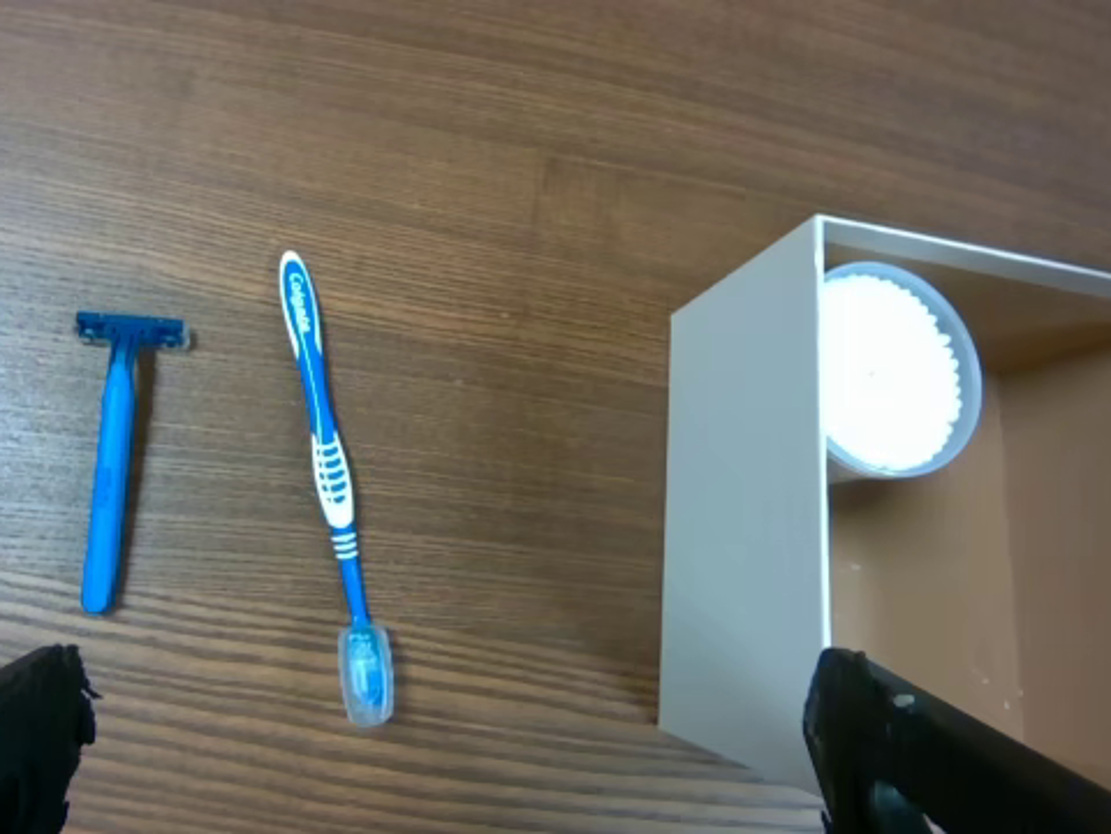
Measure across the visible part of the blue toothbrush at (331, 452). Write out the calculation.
True span ≈ 18.2 cm
Endpoints: (302, 261), (374, 723)
Apparent span = √((374 - 302)² + (723 - 261)²) = 468 px
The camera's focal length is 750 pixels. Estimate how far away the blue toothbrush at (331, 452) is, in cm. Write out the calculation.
Depth = focal length × true span / apparent span = 750 × 18.2 / 468 = 29.2 cm
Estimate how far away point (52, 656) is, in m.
0.09
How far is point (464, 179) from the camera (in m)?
0.34
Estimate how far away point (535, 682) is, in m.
0.30
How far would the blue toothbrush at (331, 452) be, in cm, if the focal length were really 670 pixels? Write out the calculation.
Depth = focal length × true span / apparent span = 670 × 18.2 / 468 = 26.1 cm
